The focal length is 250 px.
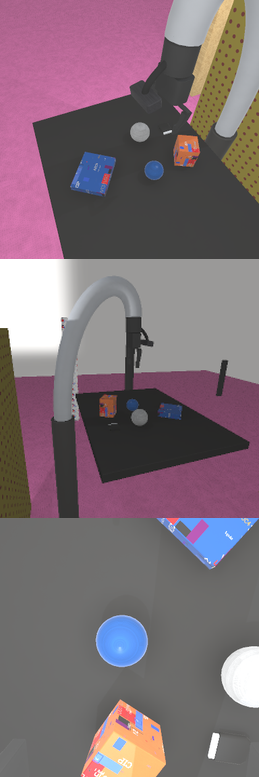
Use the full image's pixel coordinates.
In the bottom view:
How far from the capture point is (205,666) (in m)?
0.308

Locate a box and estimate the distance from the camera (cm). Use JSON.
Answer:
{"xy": [125, 753], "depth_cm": 24.3}

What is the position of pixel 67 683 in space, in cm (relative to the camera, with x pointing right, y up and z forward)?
(-7.9, -4.5, 32.0)

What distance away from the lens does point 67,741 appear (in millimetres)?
334

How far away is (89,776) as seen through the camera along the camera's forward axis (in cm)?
24.9

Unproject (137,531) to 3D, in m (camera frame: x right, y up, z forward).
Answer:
(0.009, 0.129, 0.285)

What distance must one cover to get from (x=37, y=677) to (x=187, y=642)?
0.192 metres

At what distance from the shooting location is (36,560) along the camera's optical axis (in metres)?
0.296

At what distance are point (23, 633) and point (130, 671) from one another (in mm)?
140

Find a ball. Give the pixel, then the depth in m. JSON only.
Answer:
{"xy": [121, 640], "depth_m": 0.250}

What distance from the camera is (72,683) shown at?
0.320 meters

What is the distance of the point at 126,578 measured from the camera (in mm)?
294

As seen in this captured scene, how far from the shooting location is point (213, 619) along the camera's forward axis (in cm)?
29.8

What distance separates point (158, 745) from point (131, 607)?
15.9 centimetres

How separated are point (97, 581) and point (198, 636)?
136 millimetres

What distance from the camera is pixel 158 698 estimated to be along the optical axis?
31.8 centimetres
